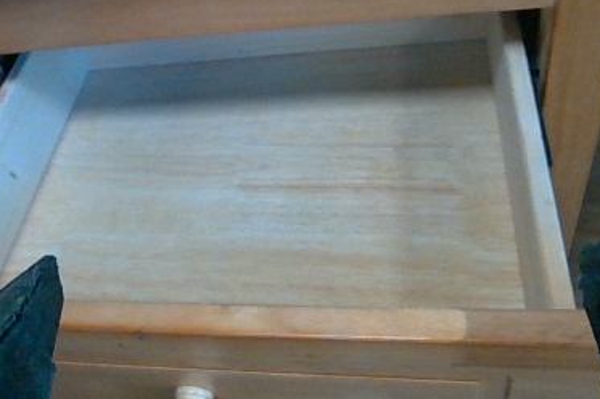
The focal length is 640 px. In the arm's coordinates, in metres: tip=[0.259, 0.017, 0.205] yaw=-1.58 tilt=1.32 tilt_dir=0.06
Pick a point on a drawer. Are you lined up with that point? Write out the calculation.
Drawer: at (275, 180)
Spot straight below the gripper: below the image
Offset right in the image ≈ -0.057 m
Offset up in the image ≈ 0.225 m
Image right, in the arm's axes = (cos(yaw), sin(yaw)) = (cos(-1.58), sin(-1.58)) = (-0.009, -1.000)
Image up, in the arm's axes = (-sin(yaw), cos(yaw)) = (1.000, -0.009)
Move = offset right × image right + offset up × image up = -0.057 × (-0.009, -1.000) + 0.225 × (1.000, -0.009) = (0.226, 0.055) m
Target = tip + move = (0.259, 0.017) + (0.226, 0.055) = (0.485, 0.072) m
Distance to move = √(0.226² + 0.055²) = 0.233 m
Lined up (within 0.02 m)? 0.233 ≥ 0.02, so no
